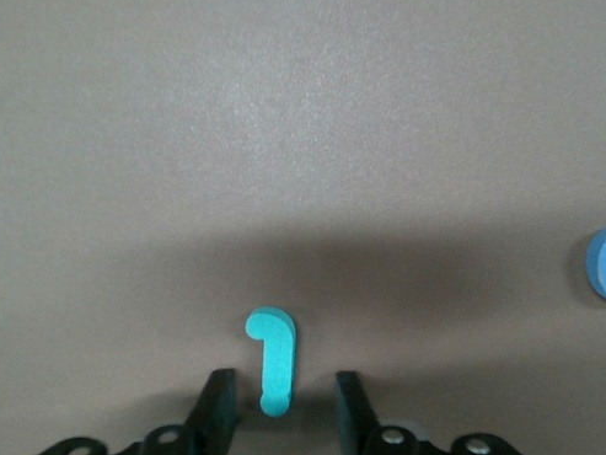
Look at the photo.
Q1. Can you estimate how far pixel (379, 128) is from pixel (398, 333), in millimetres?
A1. 65

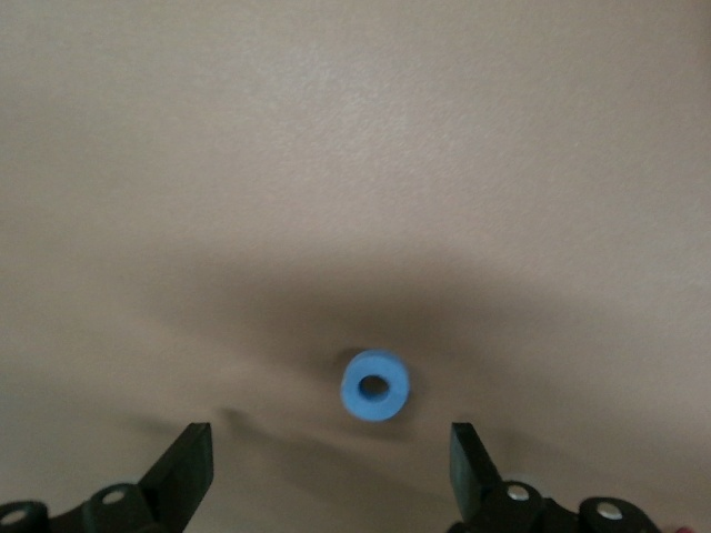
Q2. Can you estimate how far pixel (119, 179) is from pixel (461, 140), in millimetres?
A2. 124

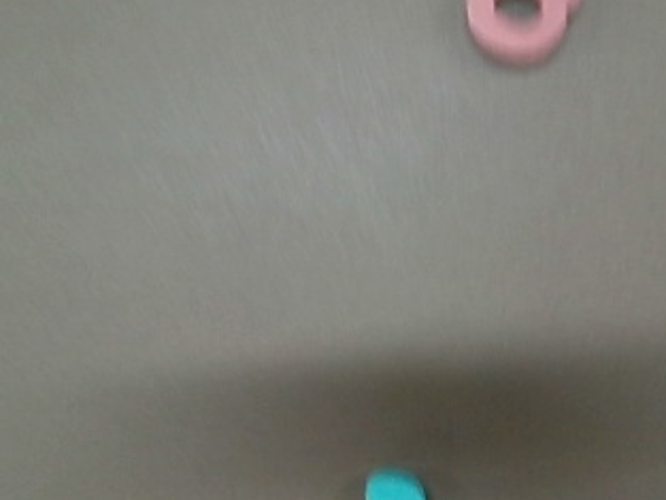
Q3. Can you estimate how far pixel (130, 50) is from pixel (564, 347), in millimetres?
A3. 130

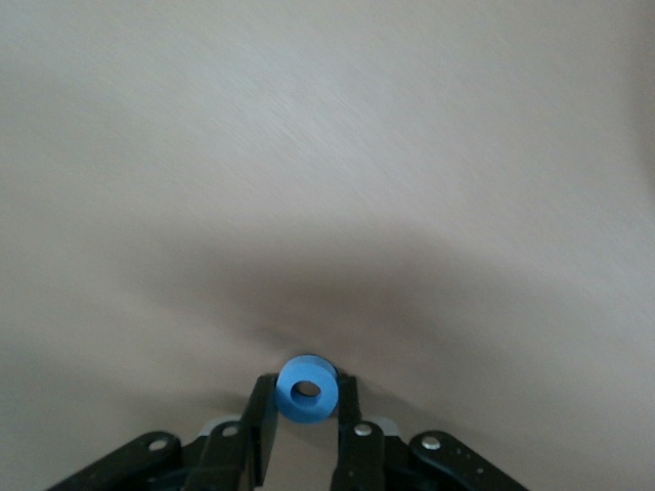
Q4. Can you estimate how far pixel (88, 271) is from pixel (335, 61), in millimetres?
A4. 125

